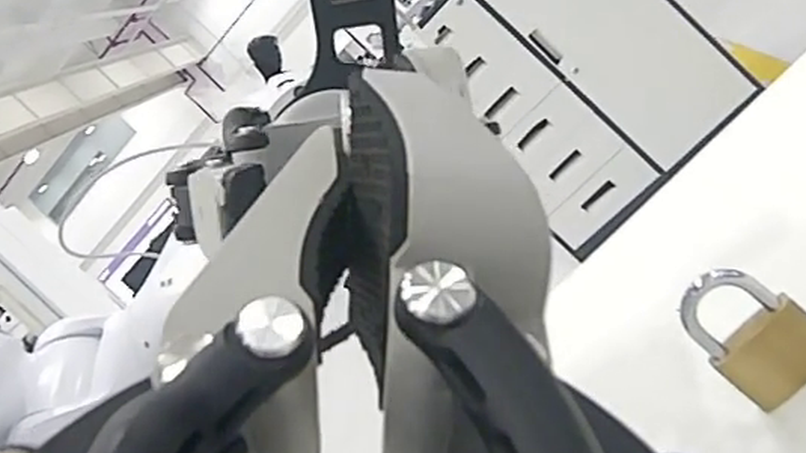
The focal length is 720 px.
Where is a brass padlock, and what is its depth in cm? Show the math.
Pixel: (779, 349)
Edges: (718, 370), (783, 296)
Span in the image = √((783 − 718)² + (370 − 296)²) = 98 px
True span ≈ 4.1 cm
Distance from the camera = focal length × true span / span in the image = 720 × 4.1 / 98 = 30.1 cm
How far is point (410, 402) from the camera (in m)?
0.087
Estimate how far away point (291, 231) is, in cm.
9.9
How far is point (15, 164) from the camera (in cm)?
572.5
